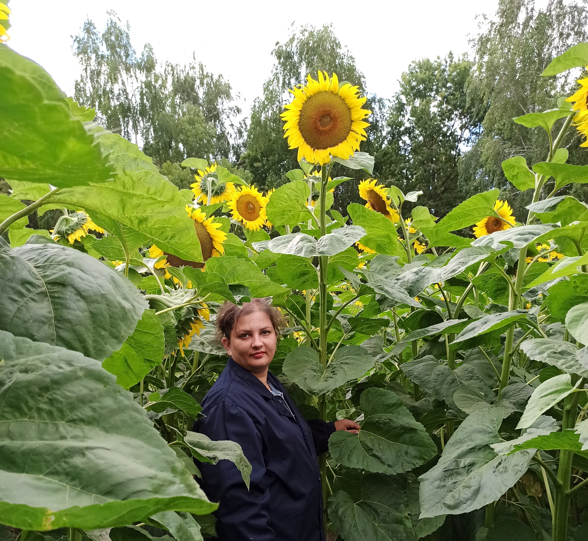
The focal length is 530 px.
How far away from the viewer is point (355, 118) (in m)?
1.62

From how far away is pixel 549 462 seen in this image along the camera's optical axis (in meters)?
1.21

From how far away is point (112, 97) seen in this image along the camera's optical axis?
1905 centimetres

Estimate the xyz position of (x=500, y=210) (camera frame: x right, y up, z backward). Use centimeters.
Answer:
(75, 22, -192)

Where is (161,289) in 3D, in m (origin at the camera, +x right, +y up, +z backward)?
(-0.27, -0.04, -1.09)

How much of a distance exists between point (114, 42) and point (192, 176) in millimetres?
7530

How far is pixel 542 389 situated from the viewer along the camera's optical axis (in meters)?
0.83

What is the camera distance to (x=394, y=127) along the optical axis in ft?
62.5

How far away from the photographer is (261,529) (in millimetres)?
1269

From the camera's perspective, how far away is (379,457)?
136 centimetres

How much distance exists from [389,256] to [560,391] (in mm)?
816

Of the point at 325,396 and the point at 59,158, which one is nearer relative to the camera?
the point at 59,158

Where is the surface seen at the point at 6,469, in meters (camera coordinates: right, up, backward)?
(-0.16, -0.11, -0.29)

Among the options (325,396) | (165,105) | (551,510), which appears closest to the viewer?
(551,510)

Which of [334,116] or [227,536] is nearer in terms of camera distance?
[227,536]

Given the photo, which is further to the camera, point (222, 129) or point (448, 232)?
point (222, 129)

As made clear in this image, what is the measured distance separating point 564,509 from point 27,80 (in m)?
1.14

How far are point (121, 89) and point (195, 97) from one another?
2.93 meters

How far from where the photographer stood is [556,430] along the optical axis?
0.89m

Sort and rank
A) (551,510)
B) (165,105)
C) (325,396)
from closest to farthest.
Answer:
(551,510) → (325,396) → (165,105)

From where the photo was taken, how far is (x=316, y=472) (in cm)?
153

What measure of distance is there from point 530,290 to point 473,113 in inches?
673

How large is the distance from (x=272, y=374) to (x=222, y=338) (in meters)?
0.21
